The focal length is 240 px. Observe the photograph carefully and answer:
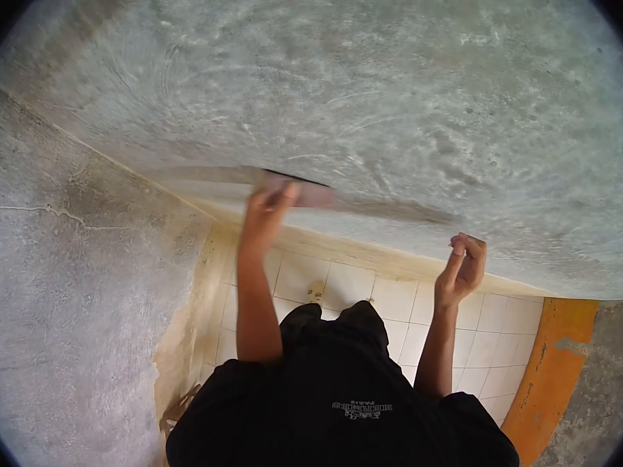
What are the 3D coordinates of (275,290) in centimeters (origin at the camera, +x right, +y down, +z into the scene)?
(-22.7, 35.2, 145.4)

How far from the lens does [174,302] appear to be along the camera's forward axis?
964 millimetres

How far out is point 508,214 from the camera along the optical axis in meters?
0.231

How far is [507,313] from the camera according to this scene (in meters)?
1.380

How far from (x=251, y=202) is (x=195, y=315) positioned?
1180 mm

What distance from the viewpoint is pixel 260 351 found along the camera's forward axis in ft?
1.282

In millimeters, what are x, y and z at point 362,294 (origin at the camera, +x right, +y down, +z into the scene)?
(322, 388, 1467)

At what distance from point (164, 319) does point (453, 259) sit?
1.119 metres

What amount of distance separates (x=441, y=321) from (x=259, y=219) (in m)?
0.336

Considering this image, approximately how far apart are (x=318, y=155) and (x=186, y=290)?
1.095 m

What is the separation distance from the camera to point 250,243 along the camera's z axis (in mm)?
356

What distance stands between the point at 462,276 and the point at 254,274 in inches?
12.62

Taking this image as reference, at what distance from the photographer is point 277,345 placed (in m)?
0.405

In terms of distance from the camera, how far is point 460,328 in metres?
1.372

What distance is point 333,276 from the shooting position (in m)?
1.484

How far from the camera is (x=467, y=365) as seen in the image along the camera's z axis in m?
1.316

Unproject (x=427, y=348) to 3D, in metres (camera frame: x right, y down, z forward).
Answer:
(0.215, 0.210, 0.368)

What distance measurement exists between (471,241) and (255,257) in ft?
1.039
